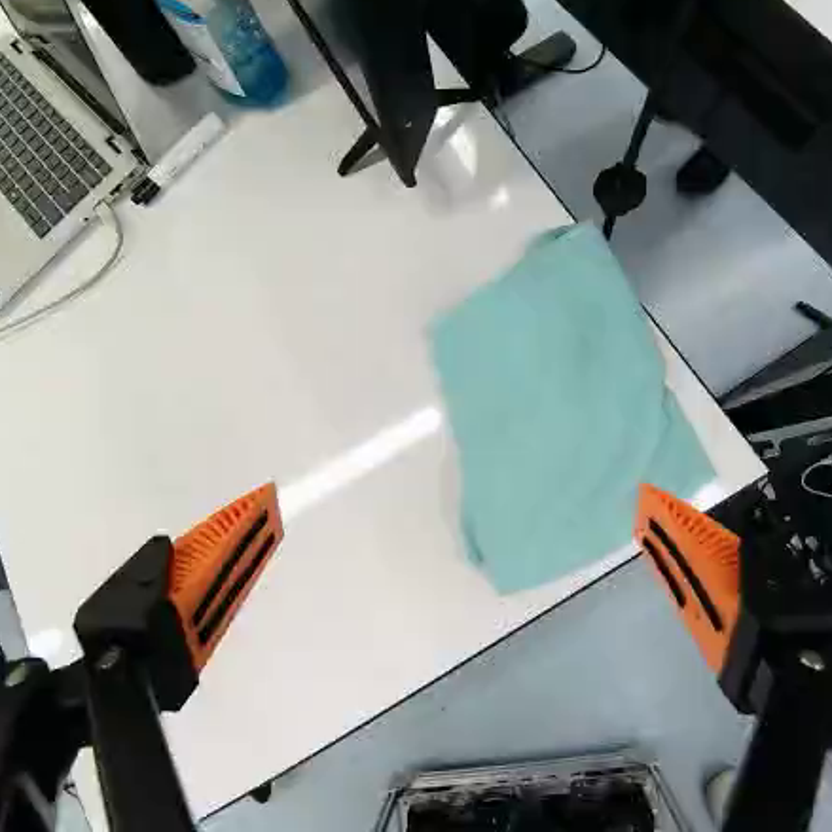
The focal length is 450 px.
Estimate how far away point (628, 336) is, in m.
0.344
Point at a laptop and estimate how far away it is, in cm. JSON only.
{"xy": [10, 158], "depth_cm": 47.1}
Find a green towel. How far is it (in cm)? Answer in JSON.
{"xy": [567, 419], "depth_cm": 33.0}
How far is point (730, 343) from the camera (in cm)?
111.5
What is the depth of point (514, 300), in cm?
35.2
